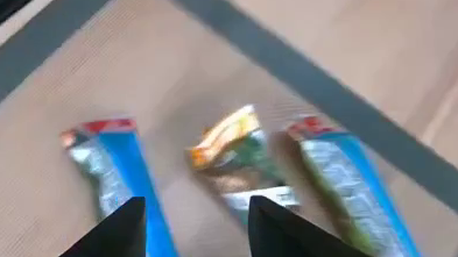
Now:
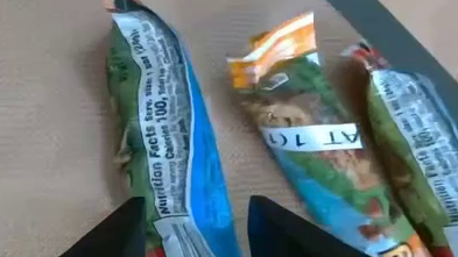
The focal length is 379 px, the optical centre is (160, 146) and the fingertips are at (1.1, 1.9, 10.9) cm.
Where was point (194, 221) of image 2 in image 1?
out of view
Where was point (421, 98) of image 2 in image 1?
[342, 158]
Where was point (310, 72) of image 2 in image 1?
[252, 148]
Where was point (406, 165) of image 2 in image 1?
[341, 210]
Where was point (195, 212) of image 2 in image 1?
out of view
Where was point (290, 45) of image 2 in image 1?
[234, 131]
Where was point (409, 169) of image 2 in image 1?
[343, 213]
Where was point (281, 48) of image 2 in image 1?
[227, 134]
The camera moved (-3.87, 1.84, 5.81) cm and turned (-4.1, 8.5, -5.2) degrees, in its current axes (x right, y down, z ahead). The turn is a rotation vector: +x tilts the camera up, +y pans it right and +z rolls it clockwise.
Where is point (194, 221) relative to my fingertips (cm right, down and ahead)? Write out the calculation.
In image 1: out of view, so can't triangulate
Depth by eye ≈ 10.5 cm
Right of the camera = (x − centre x) × depth ÷ focal length = (194 − 160) × 10.5 ÷ 379 = 0.9 cm
Down from the camera = (y − centre y) × depth ÷ focal length = (221 − 146) × 10.5 ÷ 379 = 2.1 cm
Offset = (right, down, depth) − fingertips = (0.9, 2.1, 10.5) − (1.1, 1.9, 10.9) = (-0.2, 0.2, -0.4) cm
Would closing now pinch that exact spot? yes
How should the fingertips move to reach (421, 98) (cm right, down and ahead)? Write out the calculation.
In image 1: (342, 158)
Lens distortion: small
Without the rotation = (342, 158) rotated by (4.1, -8.5, 5.2) degrees = (276, 144)
Parallax in x = 276 − 421 = -145 px
Pixels from centre = 276 − 160 = 116 px
Depth = (focal length × move right − pixels from centre × move ahead) ÷ parallax = (379 × (-3.87) − 116 × 5.81) ÷ (-145) = (-1466.73 − 673.96) ÷ (-145) = -2140.69 ÷ (-145) = 14.8 cm
Right of the camera = (x − centre x) × depth ÷ focal length = (421 − 160) × 14.8 ÷ 379 = 10.2 cm
Down from the camera = (y − centre y) × depth ÷ focal length = (98 − 146) × 14.8 ÷ 379 = -1.9 cm
Offset = (right, down, depth) − fingertips = (10.2, -1.9, 14.8) − (1.1, 1.9, 10.9) = (9.1, -3.8, 3.9) cm
Would closing now pinch that exact spot? no
